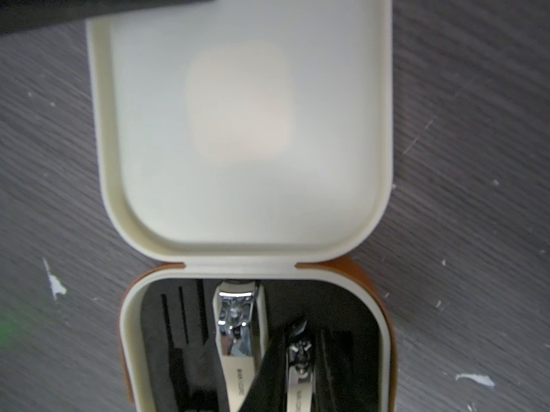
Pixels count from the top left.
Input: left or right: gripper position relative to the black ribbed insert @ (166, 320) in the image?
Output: Right.
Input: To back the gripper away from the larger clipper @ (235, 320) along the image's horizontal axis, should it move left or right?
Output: Right.
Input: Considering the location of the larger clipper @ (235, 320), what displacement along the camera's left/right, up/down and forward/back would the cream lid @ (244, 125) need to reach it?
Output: 0.4 cm to the left, 6.7 cm down and 0.3 cm forward.
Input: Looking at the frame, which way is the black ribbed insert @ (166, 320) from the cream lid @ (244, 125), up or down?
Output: Down.
